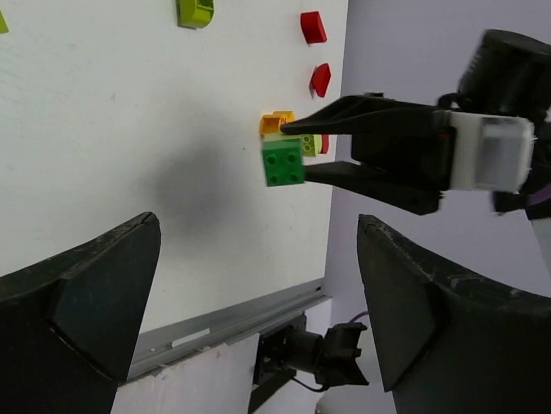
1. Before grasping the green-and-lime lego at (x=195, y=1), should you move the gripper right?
No
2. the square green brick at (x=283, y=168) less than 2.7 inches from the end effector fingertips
No
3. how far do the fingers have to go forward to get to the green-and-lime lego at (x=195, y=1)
I'd say 28 centimetres.
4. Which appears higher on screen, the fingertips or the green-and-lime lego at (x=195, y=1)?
The green-and-lime lego at (x=195, y=1) is higher in the frame.
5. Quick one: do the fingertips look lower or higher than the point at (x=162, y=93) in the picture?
In the picture, the fingertips appear lower than the point at (x=162, y=93).
